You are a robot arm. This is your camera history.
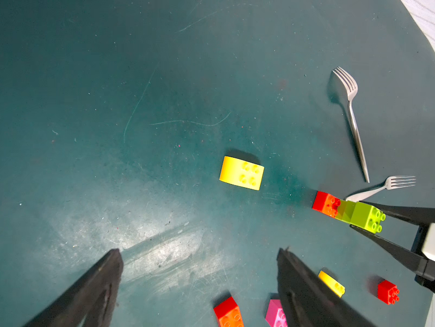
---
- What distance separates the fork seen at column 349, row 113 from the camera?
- 13.9 inches
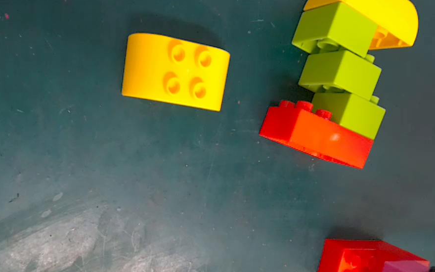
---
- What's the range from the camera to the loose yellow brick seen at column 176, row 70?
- 7.5 inches
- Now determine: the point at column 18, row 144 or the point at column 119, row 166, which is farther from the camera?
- The point at column 119, row 166
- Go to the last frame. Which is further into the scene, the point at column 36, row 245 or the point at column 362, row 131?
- The point at column 362, row 131
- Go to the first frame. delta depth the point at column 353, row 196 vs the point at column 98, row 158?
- 7.9 inches
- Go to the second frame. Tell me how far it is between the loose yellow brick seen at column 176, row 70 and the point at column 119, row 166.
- 2.5 inches
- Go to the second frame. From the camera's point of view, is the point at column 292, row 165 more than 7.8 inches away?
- Yes
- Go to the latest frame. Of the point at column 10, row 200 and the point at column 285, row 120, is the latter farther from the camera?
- Yes
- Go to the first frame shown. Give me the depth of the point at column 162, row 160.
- 8.5 inches
